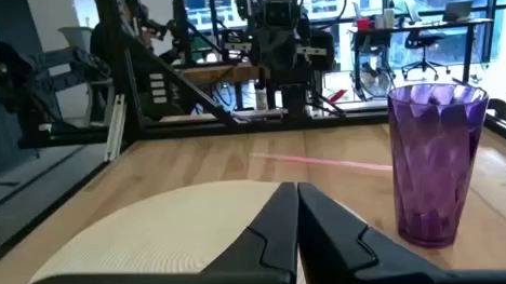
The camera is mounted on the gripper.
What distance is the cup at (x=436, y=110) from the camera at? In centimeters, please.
30.1
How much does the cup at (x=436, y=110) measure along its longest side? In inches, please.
6.6
